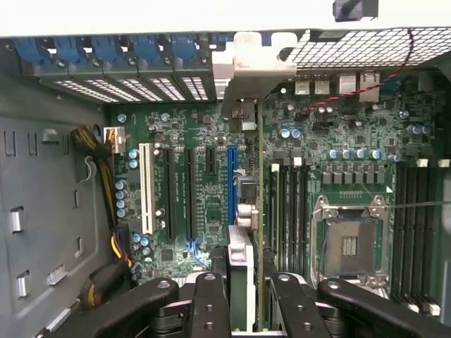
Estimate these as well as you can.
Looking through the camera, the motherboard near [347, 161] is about 10.6 inches away.
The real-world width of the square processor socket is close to 1.9 inches.
